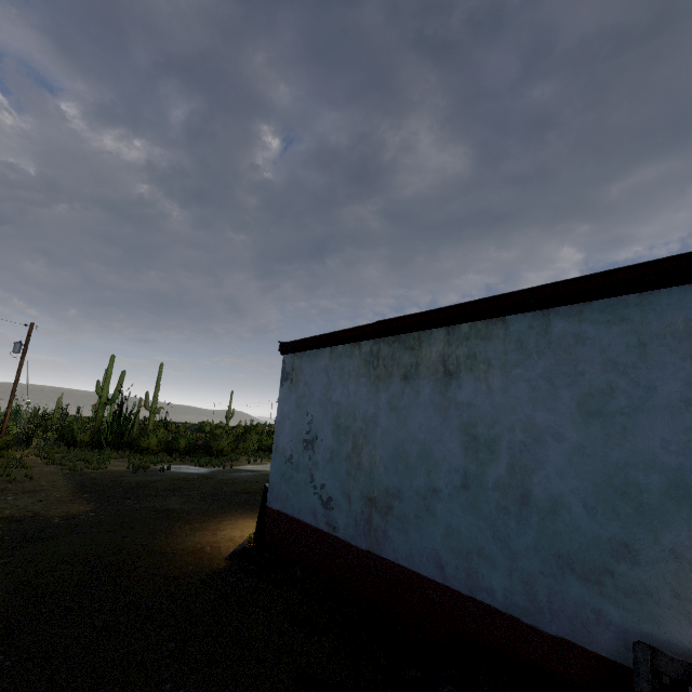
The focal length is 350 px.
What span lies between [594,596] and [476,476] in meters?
1.38

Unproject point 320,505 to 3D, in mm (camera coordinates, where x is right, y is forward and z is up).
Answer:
(-437, 5945, -2740)

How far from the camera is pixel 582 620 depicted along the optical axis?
122 inches

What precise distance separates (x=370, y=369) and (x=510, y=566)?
3123 millimetres

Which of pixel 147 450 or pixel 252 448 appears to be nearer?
pixel 147 450

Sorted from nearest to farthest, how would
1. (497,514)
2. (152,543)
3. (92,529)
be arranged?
(497,514)
(152,543)
(92,529)

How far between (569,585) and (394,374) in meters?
3.05

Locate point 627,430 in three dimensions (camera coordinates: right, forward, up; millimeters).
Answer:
(2541, 3121, -766)

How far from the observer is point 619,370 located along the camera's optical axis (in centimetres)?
325

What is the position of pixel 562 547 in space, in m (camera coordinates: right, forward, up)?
(2.07, 3.31, -1.93)

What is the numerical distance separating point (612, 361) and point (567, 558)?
75.3 inches

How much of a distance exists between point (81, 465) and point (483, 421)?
23.3m

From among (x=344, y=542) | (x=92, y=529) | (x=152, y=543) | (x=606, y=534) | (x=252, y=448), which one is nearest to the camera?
(x=606, y=534)

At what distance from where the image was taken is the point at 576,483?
332 cm

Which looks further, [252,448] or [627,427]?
[252,448]

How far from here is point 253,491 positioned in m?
14.1

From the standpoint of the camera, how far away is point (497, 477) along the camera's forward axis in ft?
12.7

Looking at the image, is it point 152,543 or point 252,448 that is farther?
point 252,448

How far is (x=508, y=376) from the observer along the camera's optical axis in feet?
13.1

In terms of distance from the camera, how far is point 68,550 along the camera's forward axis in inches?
246

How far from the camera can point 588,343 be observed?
348 cm

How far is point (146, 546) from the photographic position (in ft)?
22.3

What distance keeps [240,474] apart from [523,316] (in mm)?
18564
